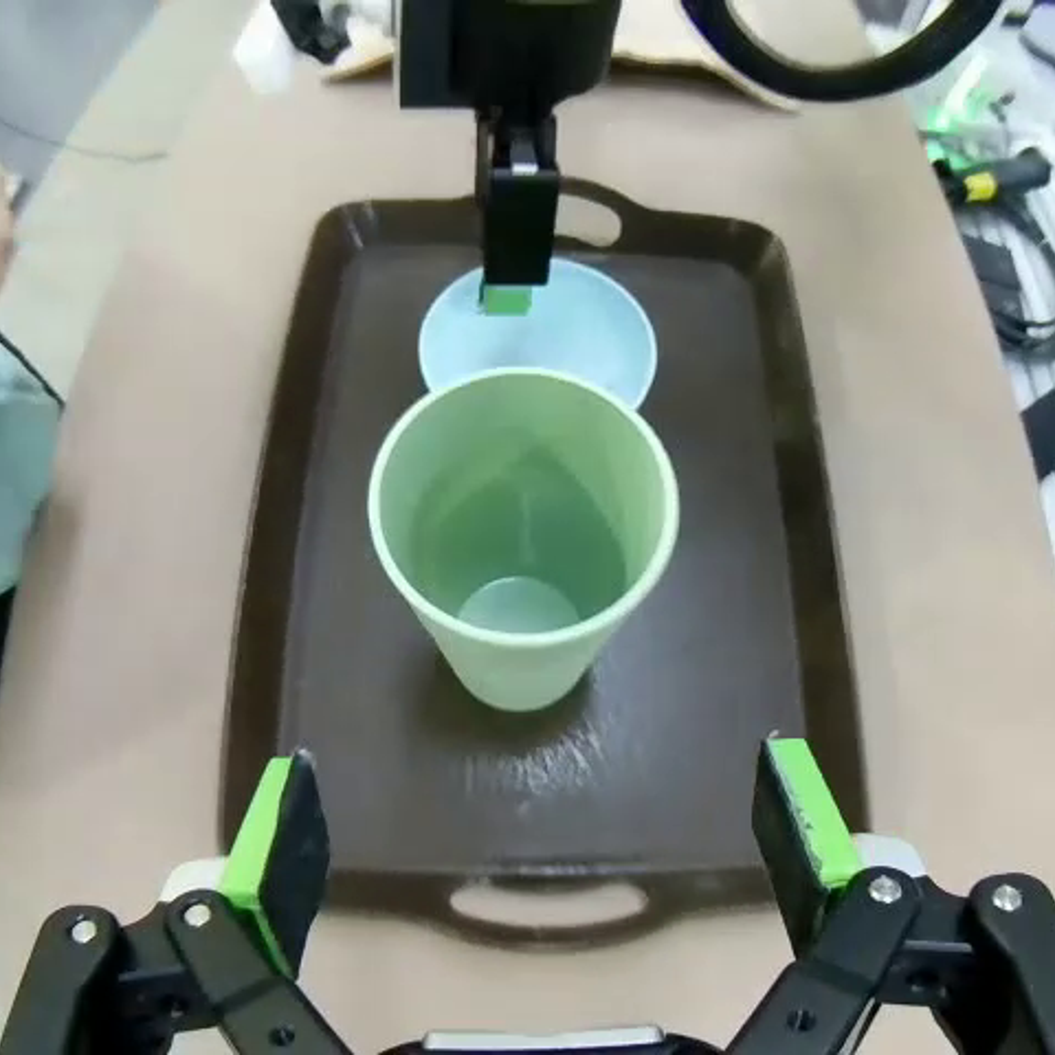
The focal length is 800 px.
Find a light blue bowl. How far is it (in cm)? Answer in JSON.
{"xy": [590, 330], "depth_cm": 38.2}
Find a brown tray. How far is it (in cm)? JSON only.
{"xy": [623, 785], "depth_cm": 35.1}
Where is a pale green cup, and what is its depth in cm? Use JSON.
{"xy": [526, 495], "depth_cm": 30.2}
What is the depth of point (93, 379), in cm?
40.6
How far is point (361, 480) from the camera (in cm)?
39.6
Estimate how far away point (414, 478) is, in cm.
24.5
